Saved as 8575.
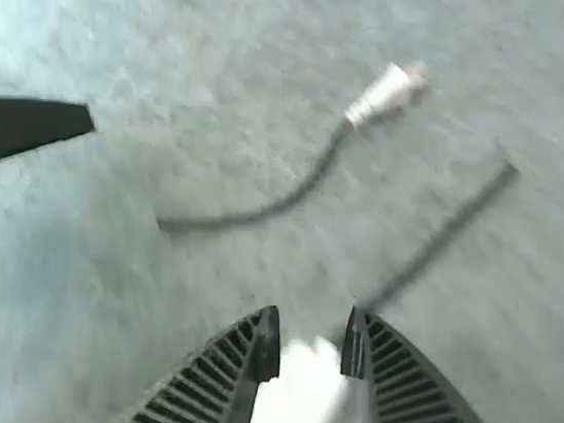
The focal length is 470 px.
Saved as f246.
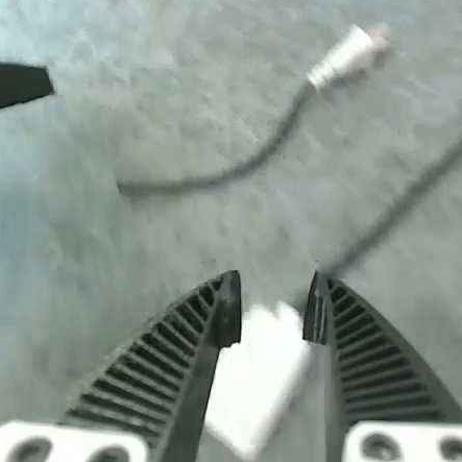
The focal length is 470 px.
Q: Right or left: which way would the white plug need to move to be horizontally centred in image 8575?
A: left
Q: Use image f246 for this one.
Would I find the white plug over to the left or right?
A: right
